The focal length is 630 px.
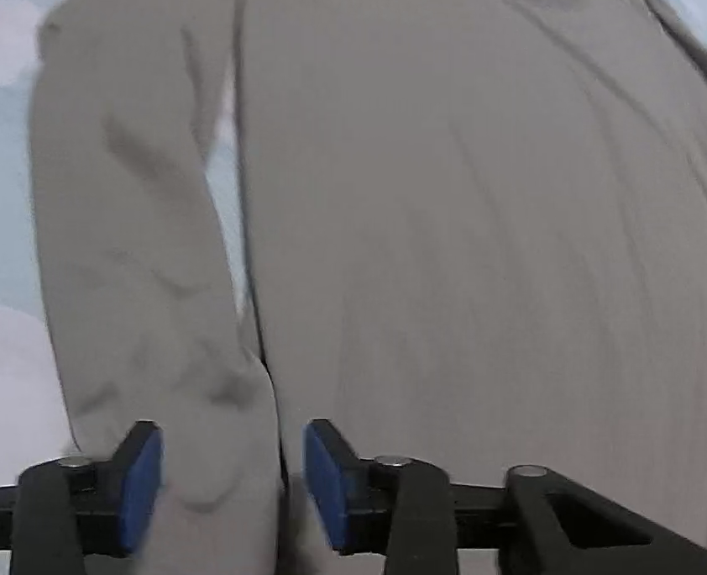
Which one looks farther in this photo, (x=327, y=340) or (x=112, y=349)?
(x=327, y=340)

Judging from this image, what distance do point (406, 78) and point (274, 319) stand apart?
16.3 cm

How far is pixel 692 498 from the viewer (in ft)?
0.816

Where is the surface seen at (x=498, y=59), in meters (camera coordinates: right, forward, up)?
(0.092, 0.356, 0.136)

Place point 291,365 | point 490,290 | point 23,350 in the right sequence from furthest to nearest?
point 490,290 → point 291,365 → point 23,350

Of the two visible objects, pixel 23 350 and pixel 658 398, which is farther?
pixel 658 398

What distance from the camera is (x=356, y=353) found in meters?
0.230

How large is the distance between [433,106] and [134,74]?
15.0 centimetres

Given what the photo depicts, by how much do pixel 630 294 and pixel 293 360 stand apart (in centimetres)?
17.8

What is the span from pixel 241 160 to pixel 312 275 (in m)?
0.060

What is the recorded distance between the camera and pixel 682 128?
39.9 cm

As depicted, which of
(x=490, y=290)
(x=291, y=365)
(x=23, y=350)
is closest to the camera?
(x=23, y=350)

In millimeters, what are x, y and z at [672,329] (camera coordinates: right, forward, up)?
(167, 293, -21)

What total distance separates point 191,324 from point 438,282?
10.3 centimetres

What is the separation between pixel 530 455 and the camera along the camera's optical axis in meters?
0.233

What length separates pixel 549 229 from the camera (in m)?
0.295

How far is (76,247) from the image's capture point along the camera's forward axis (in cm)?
21.3

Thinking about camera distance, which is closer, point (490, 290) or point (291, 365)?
point (291, 365)

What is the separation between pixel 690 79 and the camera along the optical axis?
1.469 feet

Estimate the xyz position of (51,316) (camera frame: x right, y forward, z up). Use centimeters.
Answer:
(-10.4, 19.9, -1.0)

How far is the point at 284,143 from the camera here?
0.268m

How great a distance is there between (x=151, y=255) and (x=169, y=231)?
1.3 cm

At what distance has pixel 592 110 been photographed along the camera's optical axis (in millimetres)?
364
